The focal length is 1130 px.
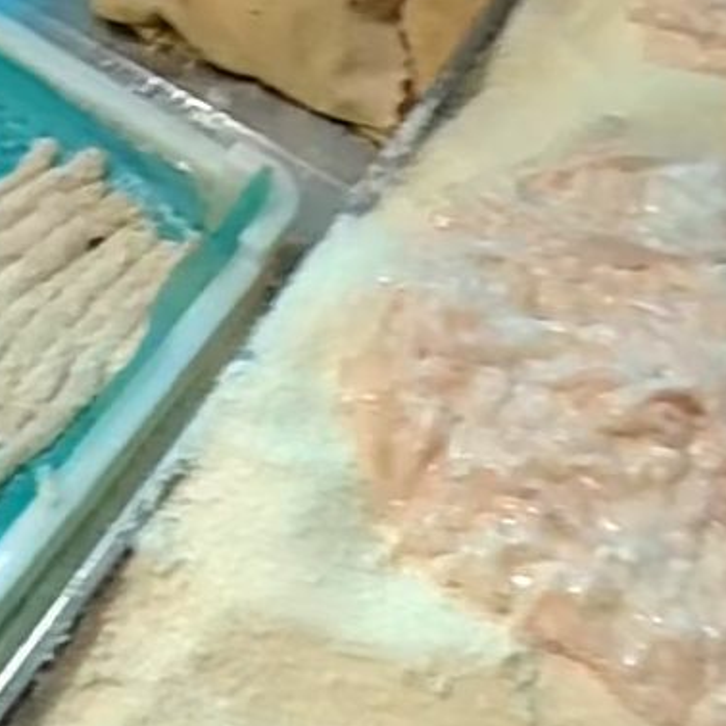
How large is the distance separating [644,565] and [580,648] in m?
0.04

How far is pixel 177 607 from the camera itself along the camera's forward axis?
0.44 metres

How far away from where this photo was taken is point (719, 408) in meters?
0.47

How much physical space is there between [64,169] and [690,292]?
0.33 meters

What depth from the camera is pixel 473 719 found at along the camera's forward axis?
0.43 m

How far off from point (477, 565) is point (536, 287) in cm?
12.9

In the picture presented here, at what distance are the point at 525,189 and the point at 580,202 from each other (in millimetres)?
27

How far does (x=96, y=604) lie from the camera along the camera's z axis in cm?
45.0

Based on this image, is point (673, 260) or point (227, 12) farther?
point (227, 12)

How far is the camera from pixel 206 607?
0.44 m

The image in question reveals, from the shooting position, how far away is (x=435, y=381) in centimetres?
48.4

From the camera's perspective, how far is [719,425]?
0.47 m

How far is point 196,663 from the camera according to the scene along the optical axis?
44.0 centimetres

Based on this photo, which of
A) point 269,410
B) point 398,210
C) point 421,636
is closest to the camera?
point 421,636

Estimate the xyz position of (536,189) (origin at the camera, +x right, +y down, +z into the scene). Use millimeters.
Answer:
(81, -81, 532)

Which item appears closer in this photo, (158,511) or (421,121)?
(158,511)

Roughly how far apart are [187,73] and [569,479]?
14.21 inches

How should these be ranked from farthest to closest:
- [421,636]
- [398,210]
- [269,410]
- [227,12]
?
[227,12], [398,210], [269,410], [421,636]

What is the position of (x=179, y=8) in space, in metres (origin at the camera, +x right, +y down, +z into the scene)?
(-0.106, -0.204, 0.656)

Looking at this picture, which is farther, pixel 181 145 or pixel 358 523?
pixel 181 145

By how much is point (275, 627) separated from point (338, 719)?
0.144ft

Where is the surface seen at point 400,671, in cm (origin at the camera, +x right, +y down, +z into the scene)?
(1.5, 12.0, 43.4)

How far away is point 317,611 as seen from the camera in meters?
0.44
